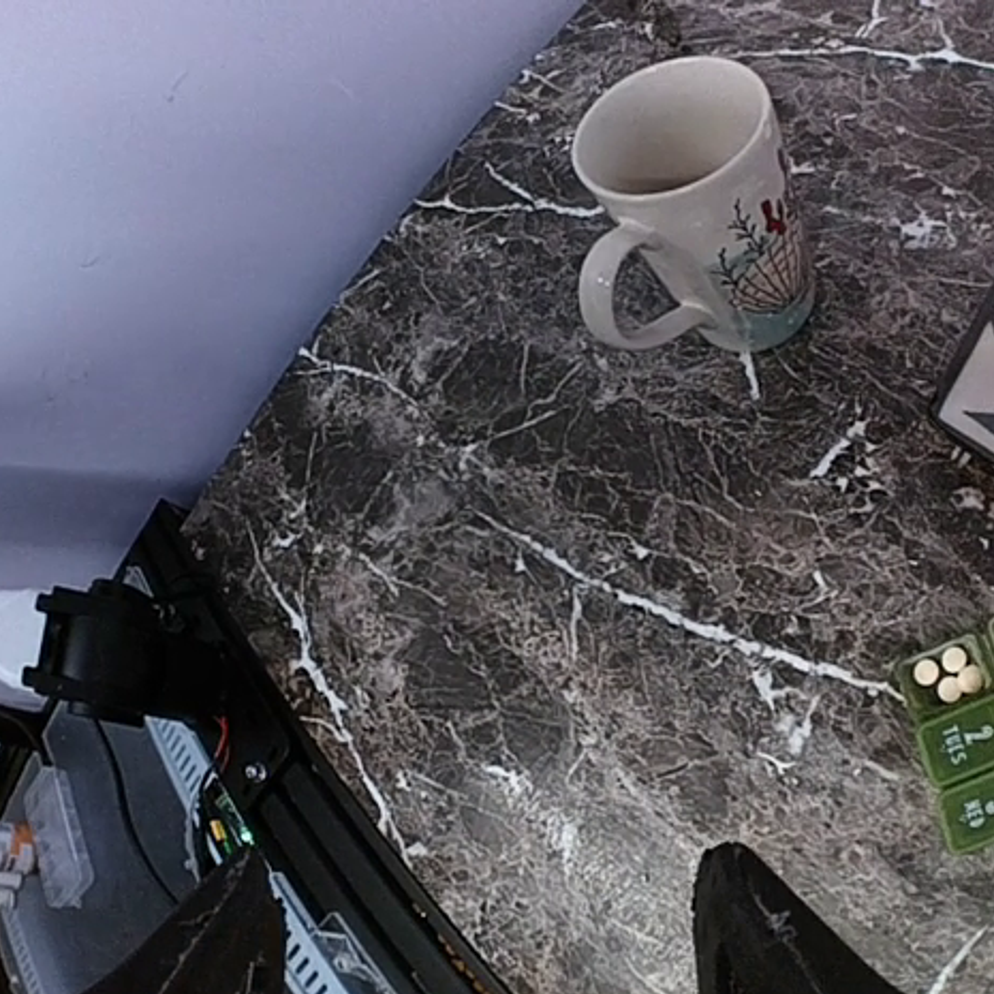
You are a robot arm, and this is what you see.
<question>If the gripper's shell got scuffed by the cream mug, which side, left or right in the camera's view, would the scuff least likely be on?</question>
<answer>left</answer>
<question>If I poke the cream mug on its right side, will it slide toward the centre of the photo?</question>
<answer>yes</answer>
